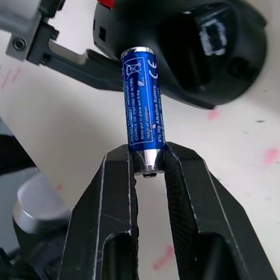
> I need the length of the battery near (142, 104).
5.0 cm
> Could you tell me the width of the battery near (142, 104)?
1.4 cm
